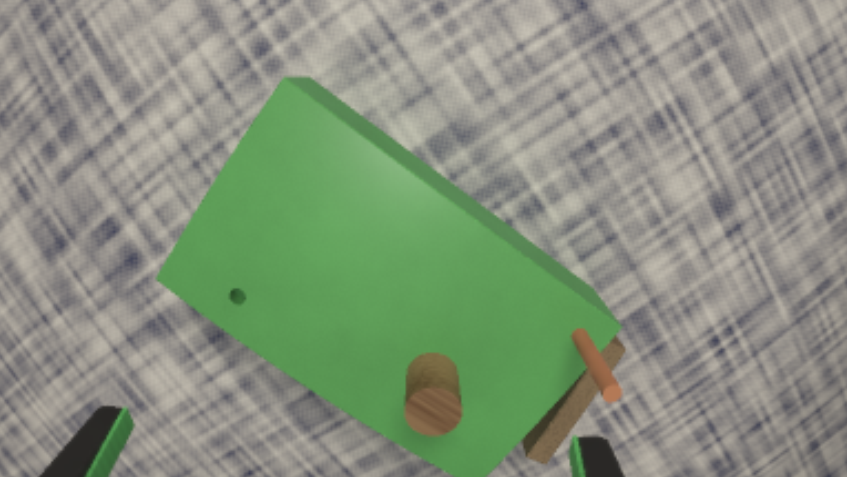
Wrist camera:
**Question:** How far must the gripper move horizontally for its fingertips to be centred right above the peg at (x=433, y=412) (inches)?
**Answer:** 1.6

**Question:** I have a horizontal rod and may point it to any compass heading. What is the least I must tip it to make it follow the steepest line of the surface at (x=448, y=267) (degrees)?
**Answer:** 0

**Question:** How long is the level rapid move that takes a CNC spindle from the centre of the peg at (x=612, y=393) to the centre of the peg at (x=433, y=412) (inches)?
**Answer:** 2.3

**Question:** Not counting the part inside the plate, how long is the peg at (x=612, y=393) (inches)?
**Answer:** 1.8

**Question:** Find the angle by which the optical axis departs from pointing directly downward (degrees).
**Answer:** 15

